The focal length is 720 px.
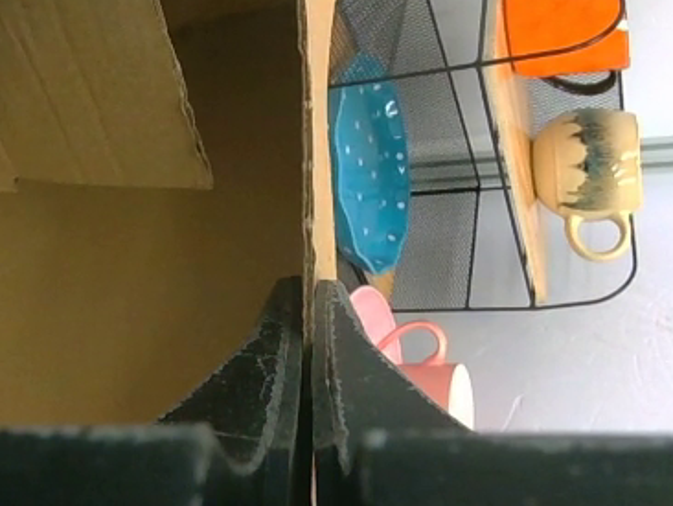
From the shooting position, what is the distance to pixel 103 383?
19.0cm

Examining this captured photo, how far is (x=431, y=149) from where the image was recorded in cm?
84.8

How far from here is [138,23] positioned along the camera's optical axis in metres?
0.118

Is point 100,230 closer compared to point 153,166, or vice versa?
point 153,166

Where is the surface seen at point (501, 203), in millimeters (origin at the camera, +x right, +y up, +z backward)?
(178, 55, -785)

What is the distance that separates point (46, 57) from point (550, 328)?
66.5cm

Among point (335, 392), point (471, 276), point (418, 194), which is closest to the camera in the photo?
point (335, 392)

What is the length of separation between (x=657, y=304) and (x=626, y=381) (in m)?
0.088

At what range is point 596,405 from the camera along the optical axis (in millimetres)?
670

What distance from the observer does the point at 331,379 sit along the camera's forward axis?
0.092 metres

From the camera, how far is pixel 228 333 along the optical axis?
179 mm

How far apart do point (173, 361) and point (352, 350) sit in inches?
3.65

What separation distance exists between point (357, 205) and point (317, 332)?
0.525 meters

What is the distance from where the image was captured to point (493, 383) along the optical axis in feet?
2.328

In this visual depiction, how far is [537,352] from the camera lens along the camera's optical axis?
71.7 cm

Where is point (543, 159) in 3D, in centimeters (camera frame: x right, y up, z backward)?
(18.2, 8.3, -63.3)

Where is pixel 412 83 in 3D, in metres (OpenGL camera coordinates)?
(0.082, 0.182, -0.766)

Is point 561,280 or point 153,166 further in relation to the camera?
point 561,280

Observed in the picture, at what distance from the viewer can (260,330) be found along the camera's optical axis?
4.45 inches

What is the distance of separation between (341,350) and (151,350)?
3.81 inches

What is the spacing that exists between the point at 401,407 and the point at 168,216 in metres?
0.116

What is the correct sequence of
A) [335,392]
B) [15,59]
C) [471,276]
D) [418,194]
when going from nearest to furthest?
1. [335,392]
2. [15,59]
3. [471,276]
4. [418,194]

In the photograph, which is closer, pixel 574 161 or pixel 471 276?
pixel 574 161
